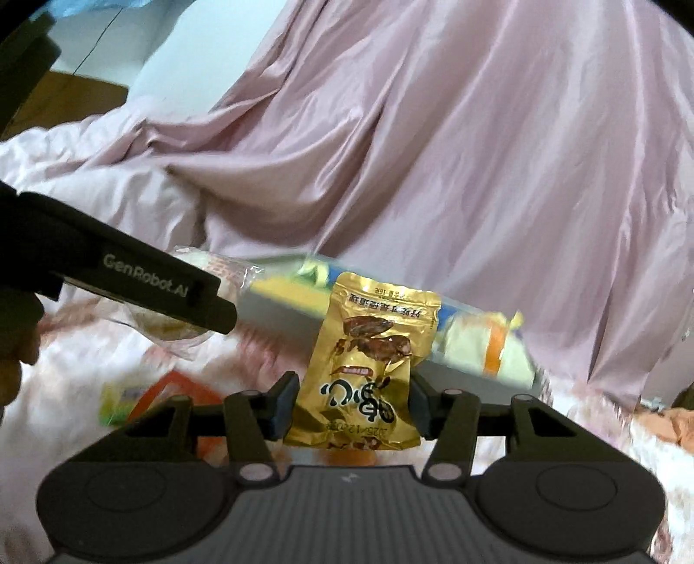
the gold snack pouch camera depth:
5 inches
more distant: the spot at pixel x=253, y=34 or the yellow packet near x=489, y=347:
The spot at pixel x=253, y=34
